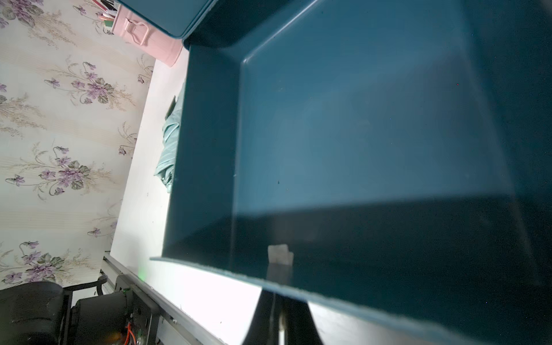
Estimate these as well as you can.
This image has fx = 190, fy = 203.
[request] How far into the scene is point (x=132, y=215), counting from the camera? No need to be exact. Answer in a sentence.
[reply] Its depth is about 42 cm.
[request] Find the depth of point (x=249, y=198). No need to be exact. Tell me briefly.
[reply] Depth: 16 cm.
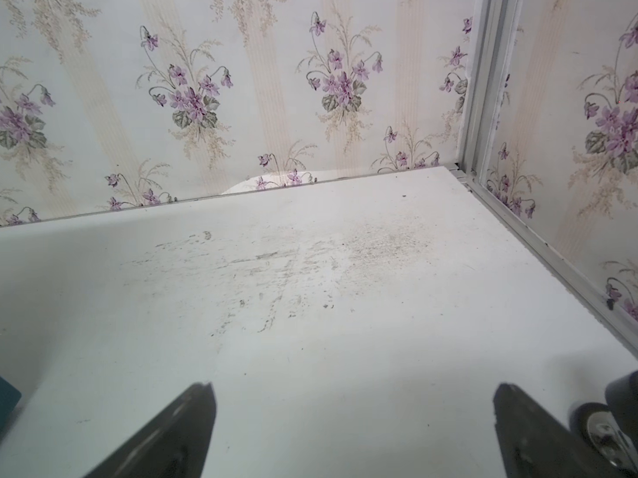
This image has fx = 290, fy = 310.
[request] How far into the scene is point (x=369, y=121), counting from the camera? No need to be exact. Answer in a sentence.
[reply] Its depth is about 49 cm.
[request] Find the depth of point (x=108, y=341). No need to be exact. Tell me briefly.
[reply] Depth: 27 cm.
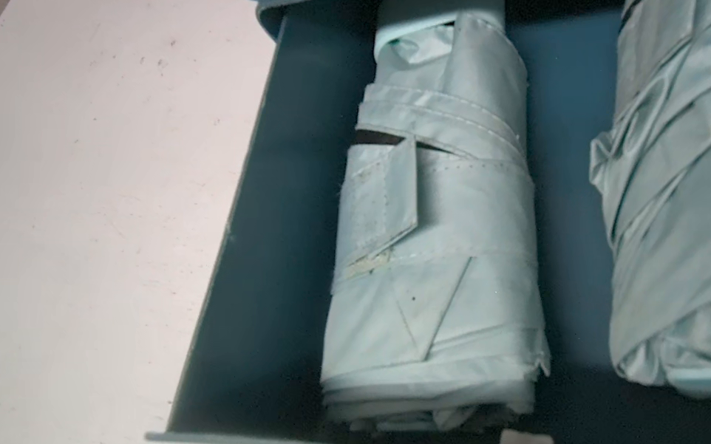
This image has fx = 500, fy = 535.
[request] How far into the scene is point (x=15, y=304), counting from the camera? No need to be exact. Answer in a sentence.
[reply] Its depth is about 34 cm.
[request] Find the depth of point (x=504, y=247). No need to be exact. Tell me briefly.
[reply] Depth: 13 cm.
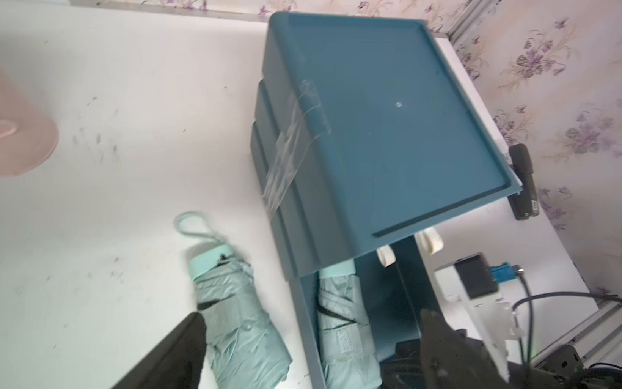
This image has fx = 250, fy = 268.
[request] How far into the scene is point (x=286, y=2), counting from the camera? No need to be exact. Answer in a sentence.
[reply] Its depth is about 55 cm.
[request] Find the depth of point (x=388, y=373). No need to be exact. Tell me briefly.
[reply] Depth: 29 cm.
